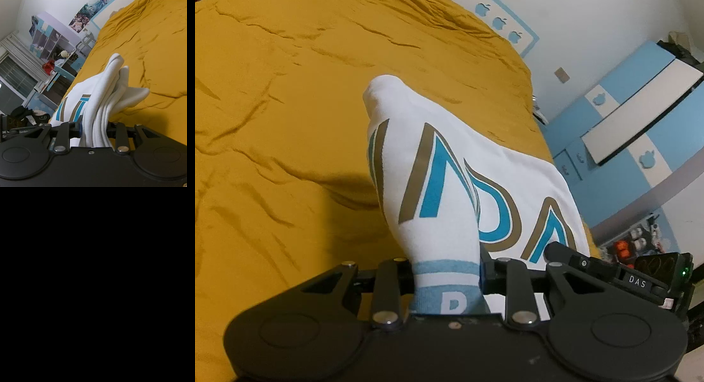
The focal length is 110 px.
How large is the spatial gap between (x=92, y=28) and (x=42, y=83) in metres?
1.71

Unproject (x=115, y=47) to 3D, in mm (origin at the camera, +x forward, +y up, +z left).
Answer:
(835, 390, -185)

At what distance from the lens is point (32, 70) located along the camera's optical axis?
2274mm

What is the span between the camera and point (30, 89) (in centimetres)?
235.9

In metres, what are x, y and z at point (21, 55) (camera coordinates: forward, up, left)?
(2.100, 0.942, 1.795)

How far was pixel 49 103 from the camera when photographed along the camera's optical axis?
6.880ft

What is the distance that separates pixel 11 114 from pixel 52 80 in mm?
1125

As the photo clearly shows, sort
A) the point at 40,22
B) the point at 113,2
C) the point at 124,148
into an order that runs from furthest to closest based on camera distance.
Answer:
the point at 40,22
the point at 113,2
the point at 124,148

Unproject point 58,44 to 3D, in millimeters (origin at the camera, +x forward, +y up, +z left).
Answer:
(2143, 1102, 791)

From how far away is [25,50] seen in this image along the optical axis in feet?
7.16

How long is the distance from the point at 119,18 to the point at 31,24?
80.05 inches

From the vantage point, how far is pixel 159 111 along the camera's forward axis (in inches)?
8.79

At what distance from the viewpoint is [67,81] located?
270.0cm

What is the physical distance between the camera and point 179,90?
0.20m

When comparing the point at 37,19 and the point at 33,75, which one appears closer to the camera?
the point at 37,19

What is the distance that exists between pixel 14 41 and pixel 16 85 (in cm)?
120.5

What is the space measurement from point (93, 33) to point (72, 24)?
48.8cm

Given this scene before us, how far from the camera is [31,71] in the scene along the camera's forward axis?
7.569 ft

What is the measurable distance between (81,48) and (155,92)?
1.62 meters

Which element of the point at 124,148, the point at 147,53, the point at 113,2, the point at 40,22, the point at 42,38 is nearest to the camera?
the point at 124,148

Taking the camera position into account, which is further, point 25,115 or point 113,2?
point 25,115

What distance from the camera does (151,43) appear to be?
432mm
